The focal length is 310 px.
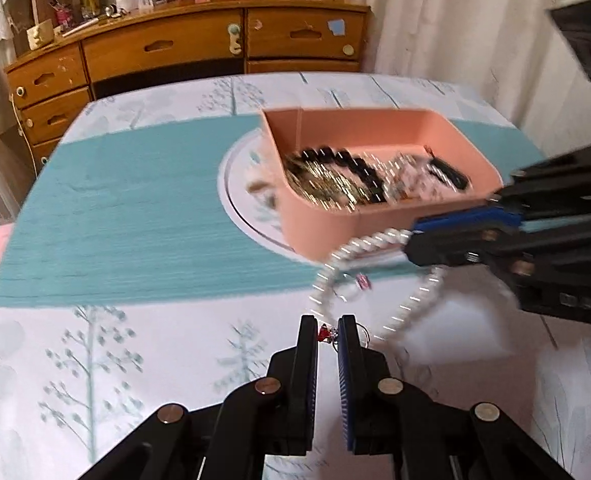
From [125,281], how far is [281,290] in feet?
0.36

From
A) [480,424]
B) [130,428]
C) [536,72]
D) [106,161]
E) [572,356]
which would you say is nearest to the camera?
[480,424]

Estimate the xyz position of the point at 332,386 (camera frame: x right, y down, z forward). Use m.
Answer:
(0.019, 0.079, 0.156)

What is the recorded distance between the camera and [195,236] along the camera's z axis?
22.0cm

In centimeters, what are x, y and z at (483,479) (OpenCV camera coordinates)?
(3.9, 5.2, 4.3)

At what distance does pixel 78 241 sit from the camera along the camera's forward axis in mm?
214

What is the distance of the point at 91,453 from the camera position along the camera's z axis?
11.8 cm

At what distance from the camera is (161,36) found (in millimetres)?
678

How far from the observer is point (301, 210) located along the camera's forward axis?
0.18 m

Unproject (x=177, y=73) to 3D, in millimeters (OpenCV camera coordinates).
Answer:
(-352, -483, 778)

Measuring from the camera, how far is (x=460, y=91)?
0.45 m

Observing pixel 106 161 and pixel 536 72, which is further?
pixel 536 72

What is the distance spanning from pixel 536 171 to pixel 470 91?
44.0 cm

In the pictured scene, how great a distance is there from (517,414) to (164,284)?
24.4cm

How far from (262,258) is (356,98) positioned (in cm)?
27.8

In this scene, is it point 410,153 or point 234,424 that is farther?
point 410,153

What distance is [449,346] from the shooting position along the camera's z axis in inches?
6.68

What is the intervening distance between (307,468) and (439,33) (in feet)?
2.25

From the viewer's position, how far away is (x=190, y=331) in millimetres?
174

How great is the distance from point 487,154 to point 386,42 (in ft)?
1.78

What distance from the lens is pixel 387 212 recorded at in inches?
7.08

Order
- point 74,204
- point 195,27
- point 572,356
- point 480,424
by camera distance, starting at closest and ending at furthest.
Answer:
point 480,424
point 572,356
point 74,204
point 195,27
